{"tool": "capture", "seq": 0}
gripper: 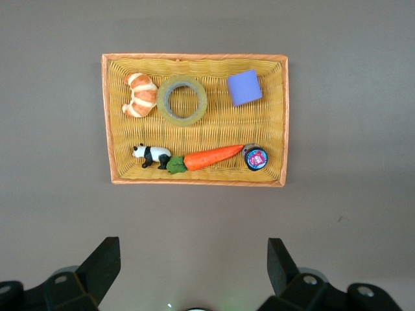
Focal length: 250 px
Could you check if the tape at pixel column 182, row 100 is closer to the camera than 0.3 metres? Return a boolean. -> false
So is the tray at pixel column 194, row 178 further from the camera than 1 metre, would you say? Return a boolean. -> false
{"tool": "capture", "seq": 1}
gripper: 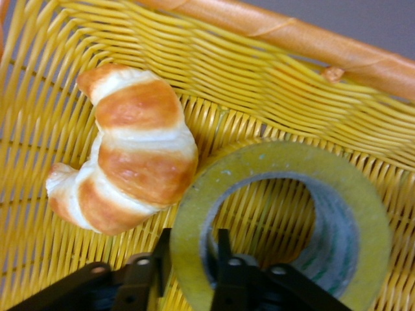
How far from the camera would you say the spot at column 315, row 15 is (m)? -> 0.165 metres
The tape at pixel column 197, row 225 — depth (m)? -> 0.130 metres
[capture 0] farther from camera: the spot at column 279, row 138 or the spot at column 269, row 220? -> the spot at column 269, row 220
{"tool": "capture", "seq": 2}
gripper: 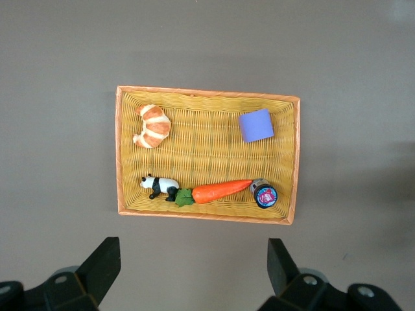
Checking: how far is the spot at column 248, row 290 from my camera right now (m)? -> 0.646 metres
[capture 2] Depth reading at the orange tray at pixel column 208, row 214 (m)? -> 0.563 metres
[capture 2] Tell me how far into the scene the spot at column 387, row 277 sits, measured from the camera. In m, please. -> 0.641 metres
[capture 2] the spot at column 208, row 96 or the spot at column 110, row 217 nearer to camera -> the spot at column 208, row 96
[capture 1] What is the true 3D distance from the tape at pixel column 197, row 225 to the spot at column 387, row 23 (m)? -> 0.178 metres
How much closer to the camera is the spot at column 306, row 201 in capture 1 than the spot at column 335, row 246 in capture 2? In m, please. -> 0.457 metres
